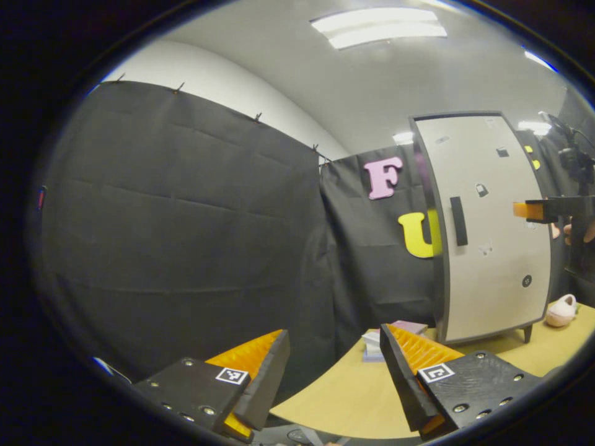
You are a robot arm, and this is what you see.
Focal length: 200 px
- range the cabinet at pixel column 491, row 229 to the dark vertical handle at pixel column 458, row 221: 0.12 meters.
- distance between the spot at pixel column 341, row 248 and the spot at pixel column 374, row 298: 0.44 meters.
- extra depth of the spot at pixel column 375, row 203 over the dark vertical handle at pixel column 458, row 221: 0.87 meters.
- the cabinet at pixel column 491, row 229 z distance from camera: 0.37 meters.
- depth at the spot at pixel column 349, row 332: 1.09 meters.
